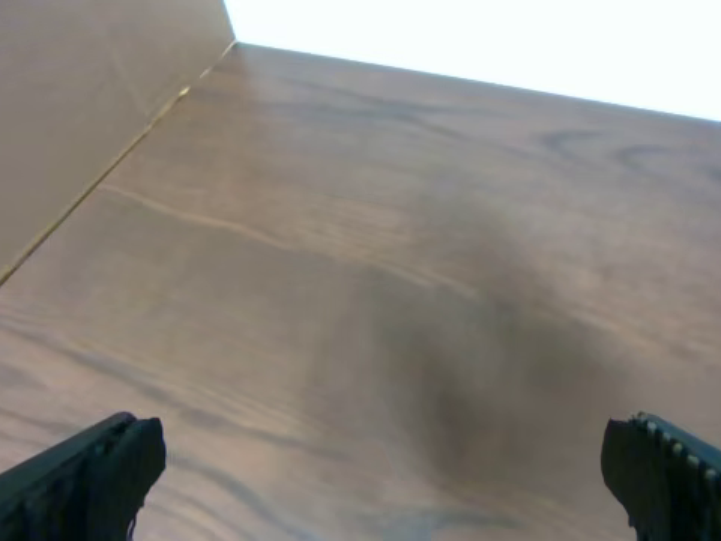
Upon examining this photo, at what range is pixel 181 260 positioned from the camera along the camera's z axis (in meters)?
0.550

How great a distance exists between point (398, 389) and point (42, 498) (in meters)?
0.383

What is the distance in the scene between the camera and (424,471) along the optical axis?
1.289 feet

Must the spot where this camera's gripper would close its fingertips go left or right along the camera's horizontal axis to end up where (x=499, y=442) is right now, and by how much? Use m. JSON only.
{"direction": "right", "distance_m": 0.111}

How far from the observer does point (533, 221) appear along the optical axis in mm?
523

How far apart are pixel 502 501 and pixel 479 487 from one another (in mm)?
19

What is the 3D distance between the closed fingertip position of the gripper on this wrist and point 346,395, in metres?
0.351

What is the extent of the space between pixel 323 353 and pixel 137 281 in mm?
229

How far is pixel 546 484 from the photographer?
0.375 metres

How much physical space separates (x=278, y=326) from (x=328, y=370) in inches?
2.79

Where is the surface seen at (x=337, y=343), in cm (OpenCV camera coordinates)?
(-2.1, 6.9, 46.8)

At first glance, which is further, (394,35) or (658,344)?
(394,35)

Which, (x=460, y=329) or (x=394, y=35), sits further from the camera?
(x=394, y=35)

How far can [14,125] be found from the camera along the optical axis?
530mm

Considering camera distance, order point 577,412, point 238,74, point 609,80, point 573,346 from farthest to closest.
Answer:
point 238,74 > point 609,80 > point 573,346 > point 577,412

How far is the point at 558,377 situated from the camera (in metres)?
0.422

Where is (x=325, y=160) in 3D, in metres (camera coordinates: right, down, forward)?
(-0.043, -0.138, 0.616)

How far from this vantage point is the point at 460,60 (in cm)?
66.5

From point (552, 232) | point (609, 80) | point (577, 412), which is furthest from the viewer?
point (609, 80)

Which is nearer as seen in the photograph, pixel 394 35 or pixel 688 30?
pixel 688 30

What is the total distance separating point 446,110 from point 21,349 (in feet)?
1.835

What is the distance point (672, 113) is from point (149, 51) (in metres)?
0.683

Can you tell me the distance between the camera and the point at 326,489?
0.394 meters

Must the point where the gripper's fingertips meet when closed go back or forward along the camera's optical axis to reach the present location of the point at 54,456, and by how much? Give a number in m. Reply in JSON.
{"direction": "back", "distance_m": 0.023}

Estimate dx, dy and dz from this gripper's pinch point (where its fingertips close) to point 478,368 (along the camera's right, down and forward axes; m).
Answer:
(0.103, 0.055, 0.341)

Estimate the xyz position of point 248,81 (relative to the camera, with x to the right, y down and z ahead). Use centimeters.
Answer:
(-16.5, -28.0, 73.3)

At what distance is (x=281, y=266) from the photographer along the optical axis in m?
0.528
